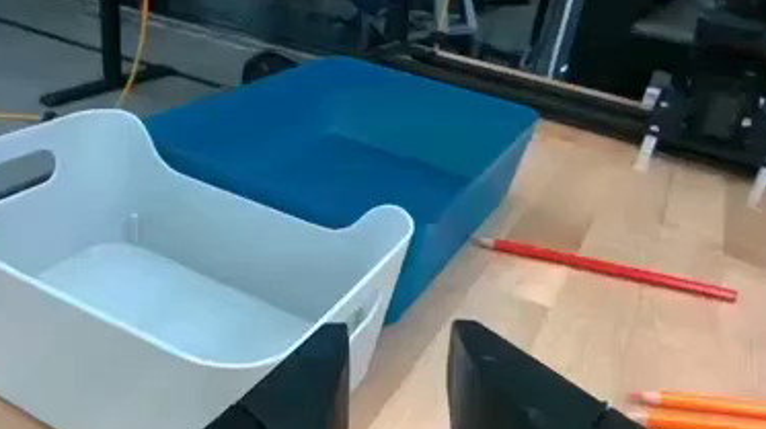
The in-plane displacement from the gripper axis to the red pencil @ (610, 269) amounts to 6.6 inches right and 4.5 inches down.
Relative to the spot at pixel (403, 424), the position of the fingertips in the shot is higher.
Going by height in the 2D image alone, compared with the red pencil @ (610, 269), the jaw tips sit lower.
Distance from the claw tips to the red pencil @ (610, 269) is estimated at 14.5 inches.
